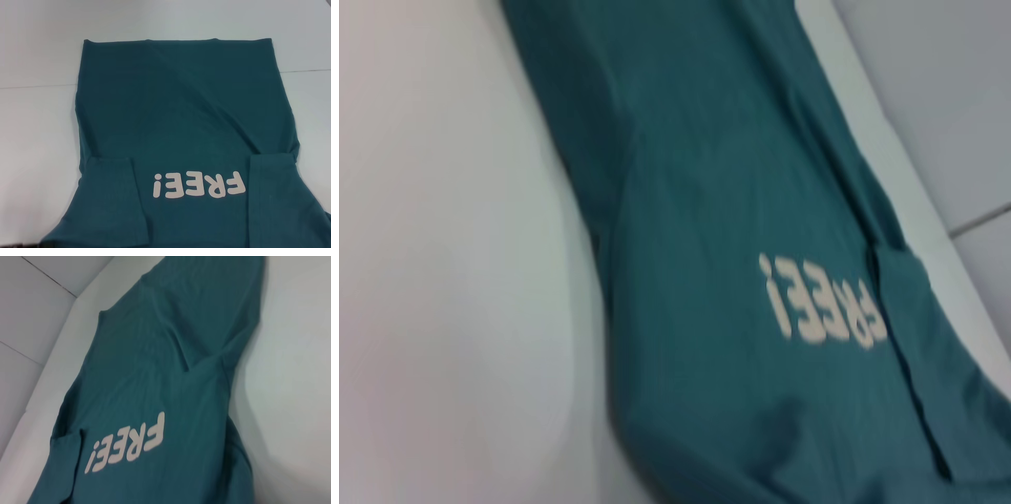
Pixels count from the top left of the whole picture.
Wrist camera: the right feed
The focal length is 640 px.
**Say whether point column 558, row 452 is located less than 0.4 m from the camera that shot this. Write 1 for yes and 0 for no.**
1

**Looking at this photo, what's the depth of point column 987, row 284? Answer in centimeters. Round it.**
about 84 cm

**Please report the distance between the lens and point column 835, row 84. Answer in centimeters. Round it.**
about 74 cm

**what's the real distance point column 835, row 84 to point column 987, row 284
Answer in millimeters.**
about 336 mm

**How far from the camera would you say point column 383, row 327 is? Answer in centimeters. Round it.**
about 18 cm

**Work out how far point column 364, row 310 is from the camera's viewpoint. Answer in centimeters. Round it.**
about 17 cm

